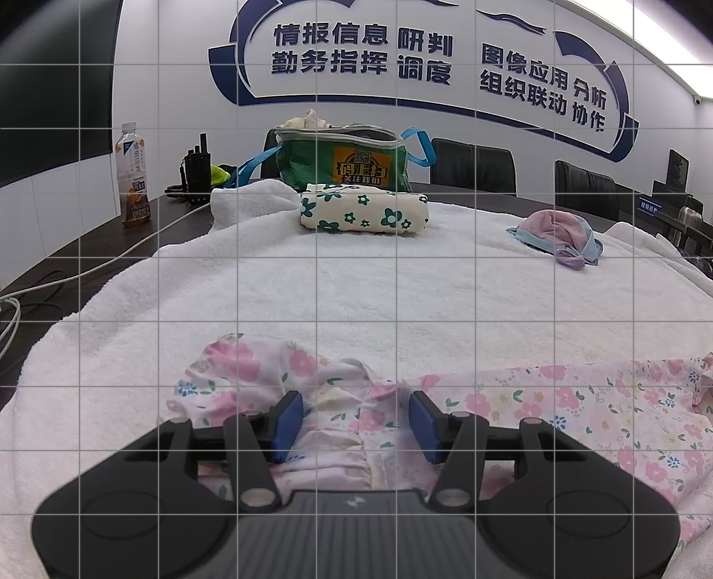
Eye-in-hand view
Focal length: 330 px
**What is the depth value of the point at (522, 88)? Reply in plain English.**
Measured from the camera, the point at (522, 88) is 1.965 m away.

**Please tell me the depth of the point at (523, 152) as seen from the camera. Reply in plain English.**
Looking through the camera, the point at (523, 152) is about 2.276 m away.

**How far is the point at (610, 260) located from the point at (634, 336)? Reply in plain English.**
A straight line from the point at (610, 260) to the point at (634, 336) would be 0.307 m long.

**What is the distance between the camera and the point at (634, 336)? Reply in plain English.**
The point at (634, 336) lies at roughly 0.244 m from the camera.

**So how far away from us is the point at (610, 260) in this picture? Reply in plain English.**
The camera is separated from the point at (610, 260) by 0.460 m.

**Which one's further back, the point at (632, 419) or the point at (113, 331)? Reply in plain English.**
Of the two, the point at (632, 419) and the point at (113, 331), the farther is the point at (113, 331).

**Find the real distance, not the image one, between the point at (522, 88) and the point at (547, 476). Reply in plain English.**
The vector from the point at (522, 88) to the point at (547, 476) has a length of 3.027 m.

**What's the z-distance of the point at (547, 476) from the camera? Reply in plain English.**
Measured from the camera, the point at (547, 476) is 0.060 m away.

